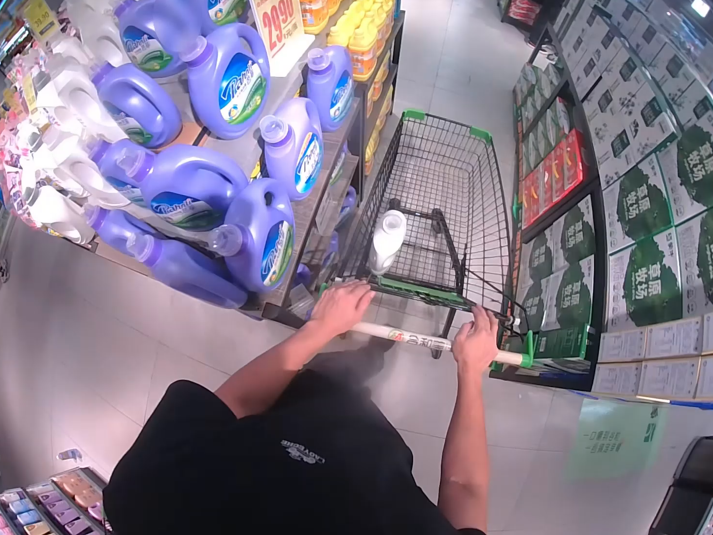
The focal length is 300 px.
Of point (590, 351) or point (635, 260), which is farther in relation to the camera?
point (590, 351)

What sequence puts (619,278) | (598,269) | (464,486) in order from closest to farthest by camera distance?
(464,486) < (619,278) < (598,269)

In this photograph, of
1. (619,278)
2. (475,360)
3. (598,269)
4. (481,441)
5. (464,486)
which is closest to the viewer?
(464,486)

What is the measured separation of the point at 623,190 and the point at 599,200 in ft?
0.48

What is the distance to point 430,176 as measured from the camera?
1239mm

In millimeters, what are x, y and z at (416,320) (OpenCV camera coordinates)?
(312, 273, 1512)

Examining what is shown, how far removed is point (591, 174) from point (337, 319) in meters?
1.15

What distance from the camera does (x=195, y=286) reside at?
528 millimetres

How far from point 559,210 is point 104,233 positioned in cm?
165.7

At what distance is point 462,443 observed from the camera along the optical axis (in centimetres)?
44.6

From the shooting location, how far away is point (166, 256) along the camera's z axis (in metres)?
0.49

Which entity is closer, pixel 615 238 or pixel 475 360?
pixel 475 360

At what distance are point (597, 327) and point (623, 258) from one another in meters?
0.25

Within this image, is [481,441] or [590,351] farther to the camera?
[590,351]

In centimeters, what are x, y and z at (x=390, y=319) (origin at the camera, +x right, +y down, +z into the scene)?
(18.1, 27.2, 156.1)

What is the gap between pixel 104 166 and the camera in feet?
1.65

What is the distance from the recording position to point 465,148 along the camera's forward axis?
1.13 metres

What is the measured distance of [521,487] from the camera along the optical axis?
4.167ft

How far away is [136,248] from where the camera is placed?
474 millimetres

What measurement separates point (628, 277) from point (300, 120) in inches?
39.97

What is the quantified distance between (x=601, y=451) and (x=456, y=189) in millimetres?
2108

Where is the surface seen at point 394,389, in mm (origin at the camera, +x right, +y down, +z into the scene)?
(194, 617, 1421)

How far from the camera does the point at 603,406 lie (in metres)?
1.34
